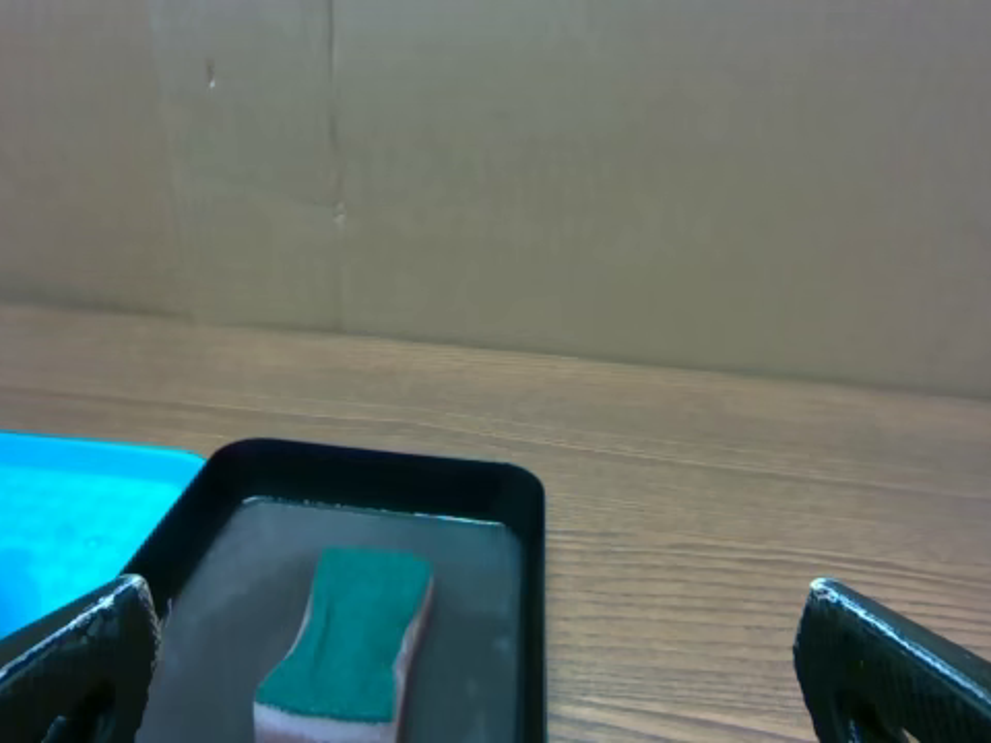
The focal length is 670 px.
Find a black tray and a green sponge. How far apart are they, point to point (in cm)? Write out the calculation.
Black tray: at (269, 477), depth ≈ 39.4 cm
Green sponge: at (335, 680), depth ≈ 25.9 cm
Offset across the image ≈ 8.7 cm
Depth offset = 39.4 - 25.9 = 13.5 cm
Distance = √(offset across the image² + depth offset²) = √(8.7² + 13.5²) = 16.1 cm
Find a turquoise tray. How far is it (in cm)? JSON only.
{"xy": [36, 506], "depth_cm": 38.1}
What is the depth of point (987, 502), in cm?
45.3
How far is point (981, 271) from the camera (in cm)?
55.0
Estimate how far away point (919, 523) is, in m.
0.428
